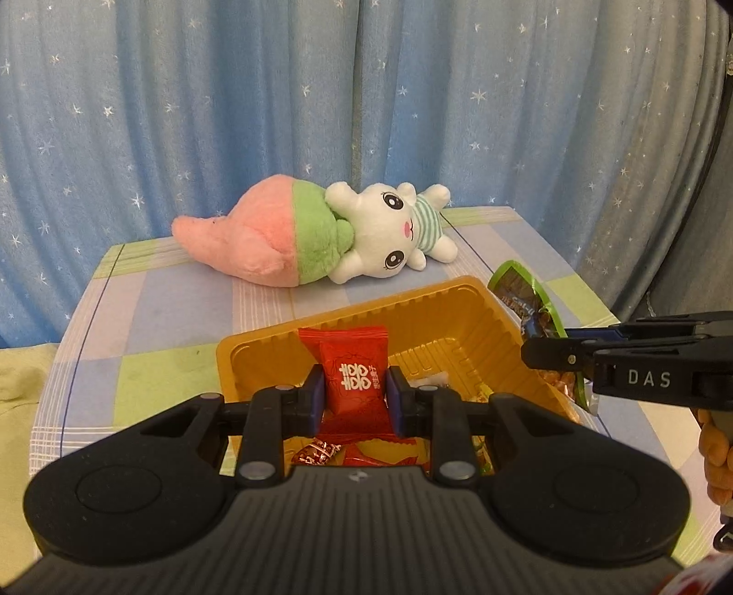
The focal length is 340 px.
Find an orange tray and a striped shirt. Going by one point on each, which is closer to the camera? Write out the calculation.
Orange tray: at (451, 327), depth: about 37.3 cm
Striped shirt: at (429, 219), depth: about 46.6 cm
Depths: 37.3 < 46.6
Answer: orange tray
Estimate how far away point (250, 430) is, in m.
0.076
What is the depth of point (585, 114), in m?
0.620
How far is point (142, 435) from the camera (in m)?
0.064
